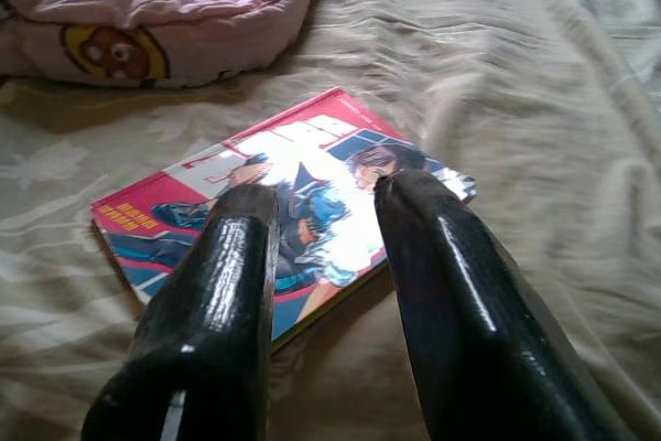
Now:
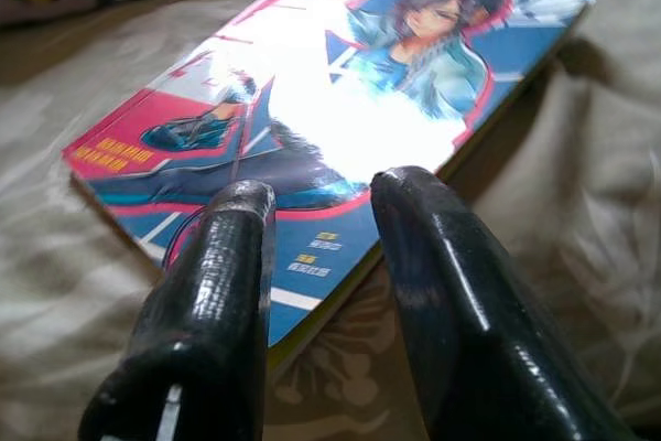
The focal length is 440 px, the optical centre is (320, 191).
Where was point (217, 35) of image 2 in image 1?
[224, 143]
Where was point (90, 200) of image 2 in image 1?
[105, 246]
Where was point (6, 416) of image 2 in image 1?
[6, 391]
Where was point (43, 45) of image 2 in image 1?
[90, 108]
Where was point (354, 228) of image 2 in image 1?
[281, 315]
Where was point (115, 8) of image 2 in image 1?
[151, 92]
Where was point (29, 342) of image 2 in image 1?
[37, 341]
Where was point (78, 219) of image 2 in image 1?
[92, 259]
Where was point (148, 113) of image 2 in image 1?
[160, 191]
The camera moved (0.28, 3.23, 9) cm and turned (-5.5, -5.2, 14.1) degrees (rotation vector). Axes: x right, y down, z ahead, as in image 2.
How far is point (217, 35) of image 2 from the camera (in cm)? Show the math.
Match in image 1: (224, 143)
Lens distortion: small
Corrected for the turn = (224, 143) rotated by (5.5, 5.2, -14.1) degrees = (250, 121)
Disparity in y = 121 − 35 = 86 px
Pixels from centre = 121 − 191 = -70 px
Depth = (focal length × move down − pixels from centre × move ahead) ÷ disparity = (440 × 3.23 − (-70) × 9) ÷ 86 = (1421.2 − (-630)) ÷ 86 = 2051.2 ÷ 86 = 23.9 cm
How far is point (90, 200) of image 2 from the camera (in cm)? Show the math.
Match in image 1: (105, 246)
Lens distortion: small
Corrected for the turn = (105, 246) rotated by (5.5, 5.2, -14.1) degrees = (168, 246)
Disparity in x = 168 − 90 = 78 px
Pixels from centre = 168 − 320 = -152 px
Depth = (focal length × move right − pixels from centre × move ahead) ÷ disparity = (440 × 0.28 − (-152) × 9) ÷ 78 = (123.2 − (-1368)) ÷ 78 = 1491.2 ÷ 78 = 19.1 cm
